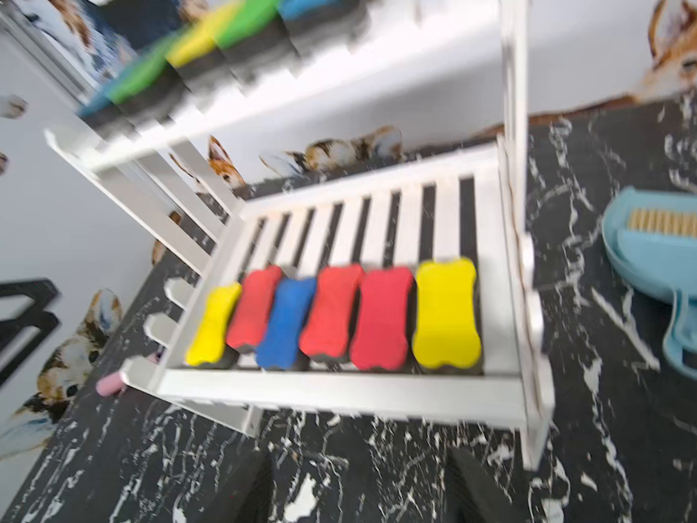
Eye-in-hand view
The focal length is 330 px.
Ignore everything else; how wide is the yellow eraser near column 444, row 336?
1.3 in
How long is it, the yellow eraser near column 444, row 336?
2.6 in
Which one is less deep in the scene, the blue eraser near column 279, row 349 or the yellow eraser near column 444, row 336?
the yellow eraser
